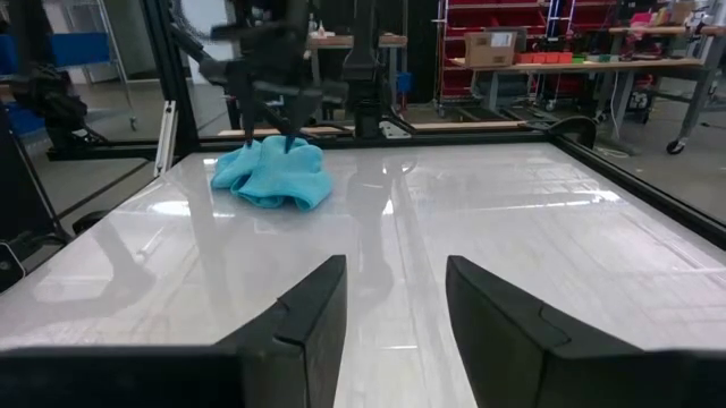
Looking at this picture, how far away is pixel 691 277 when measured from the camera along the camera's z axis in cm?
33.6

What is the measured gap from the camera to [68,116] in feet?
2.236

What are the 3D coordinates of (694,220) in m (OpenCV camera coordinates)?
(0.385, 0.018, 0.422)

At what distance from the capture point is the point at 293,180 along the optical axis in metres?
0.480

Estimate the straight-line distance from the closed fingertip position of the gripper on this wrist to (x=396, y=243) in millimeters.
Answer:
302

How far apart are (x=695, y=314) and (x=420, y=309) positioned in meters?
0.222

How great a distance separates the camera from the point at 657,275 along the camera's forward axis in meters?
0.340

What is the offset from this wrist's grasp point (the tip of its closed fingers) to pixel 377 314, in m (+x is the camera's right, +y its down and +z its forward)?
(0.000, 0.074, 0.202)

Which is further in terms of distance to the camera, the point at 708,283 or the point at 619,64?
the point at 619,64

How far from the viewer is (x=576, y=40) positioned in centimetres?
287.3

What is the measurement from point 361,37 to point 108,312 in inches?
21.44

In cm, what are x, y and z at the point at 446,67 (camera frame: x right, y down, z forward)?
(77.4, -129.8, 344.8)

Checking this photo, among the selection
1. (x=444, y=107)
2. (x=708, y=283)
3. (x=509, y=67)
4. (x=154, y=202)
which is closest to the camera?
(x=708, y=283)

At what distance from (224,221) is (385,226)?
0.677 ft

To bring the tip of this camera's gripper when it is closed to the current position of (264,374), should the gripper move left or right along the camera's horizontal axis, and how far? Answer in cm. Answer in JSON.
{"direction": "left", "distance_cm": 2.2}

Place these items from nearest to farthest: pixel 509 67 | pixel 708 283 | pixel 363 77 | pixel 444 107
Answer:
pixel 708 283 < pixel 363 77 < pixel 509 67 < pixel 444 107

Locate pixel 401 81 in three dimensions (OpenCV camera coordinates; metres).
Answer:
(0.353, -1.195, 3.528)

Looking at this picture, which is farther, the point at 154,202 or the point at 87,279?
the point at 154,202

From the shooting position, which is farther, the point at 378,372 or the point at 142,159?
the point at 142,159

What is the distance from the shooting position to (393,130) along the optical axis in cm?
72.8

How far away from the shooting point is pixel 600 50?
3052 millimetres

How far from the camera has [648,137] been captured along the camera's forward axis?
3.076 m

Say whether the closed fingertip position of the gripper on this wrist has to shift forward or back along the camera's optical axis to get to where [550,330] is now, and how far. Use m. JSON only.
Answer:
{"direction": "back", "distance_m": 0.046}

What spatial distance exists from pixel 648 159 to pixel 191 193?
315.2 centimetres

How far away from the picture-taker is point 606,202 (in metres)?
0.478

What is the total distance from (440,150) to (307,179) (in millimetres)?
294

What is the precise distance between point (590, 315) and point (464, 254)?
0.124 m
